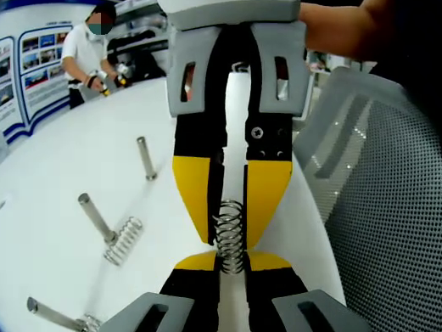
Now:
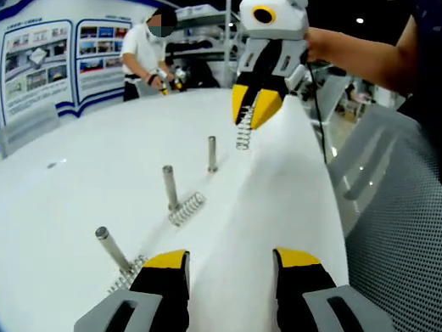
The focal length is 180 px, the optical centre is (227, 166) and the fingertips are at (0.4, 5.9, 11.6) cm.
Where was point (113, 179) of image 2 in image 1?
[52, 212]
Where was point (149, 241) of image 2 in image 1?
[92, 294]
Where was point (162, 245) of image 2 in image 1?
[108, 294]
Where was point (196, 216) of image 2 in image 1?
[136, 246]
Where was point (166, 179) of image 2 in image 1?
[86, 210]
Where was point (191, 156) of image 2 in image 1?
[128, 163]
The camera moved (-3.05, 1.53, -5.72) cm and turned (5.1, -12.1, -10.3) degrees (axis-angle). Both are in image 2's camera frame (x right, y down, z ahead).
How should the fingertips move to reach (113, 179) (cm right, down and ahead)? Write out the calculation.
Match in image 1: (52, 212)
Lens distortion: large, but it mostly cancels out here
Corrected for the turn = (52, 212) rotated by (-5.1, 12.1, 10.3) degrees = (106, 196)
Disparity in y = 196 − 179 = 17 px
Pixels from centre = 196 − 166 = 30 px
Depth = (focal length × move down − pixels from centre × move ahead) ÷ disparity = (180 × 1.53 − 30 × (-5.72)) ÷ 17 = (275.4 − (-171.6)) ÷ 17 = 447 ÷ 17 = 26.3 cm
Right of the camera ≈ -19.6 cm
Down from the camera ≈ 2.3 cm
Offset = (right, down, depth) − fingertips = (-19.6, 2.3, 26.3) − (0.4, 5.9, 11.6) = (-20.0, -3.6, 14.7) cm
Between the fingers? no
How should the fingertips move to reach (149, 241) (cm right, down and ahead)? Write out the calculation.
Match in image 1: (92, 294)
Lens distortion: too large to triangulate
Depth by eye ≈ 16.8 cm
Right of the camera ≈ -8.3 cm
Down from the camera ≈ 8.0 cm
Offset = (right, down, depth) − fingertips = (-8.3, 8.0, 16.8) − (0.4, 5.9, 11.6) = (-8.7, 2.1, 5.2) cm
Between the fingers? no
